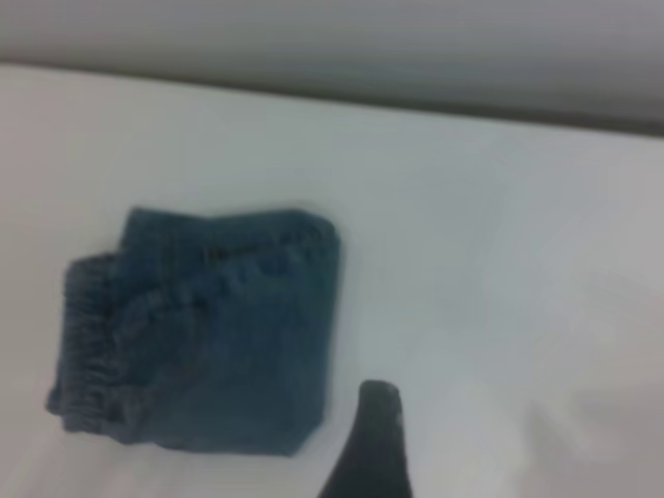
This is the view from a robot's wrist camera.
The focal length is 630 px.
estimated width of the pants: 24.9 cm
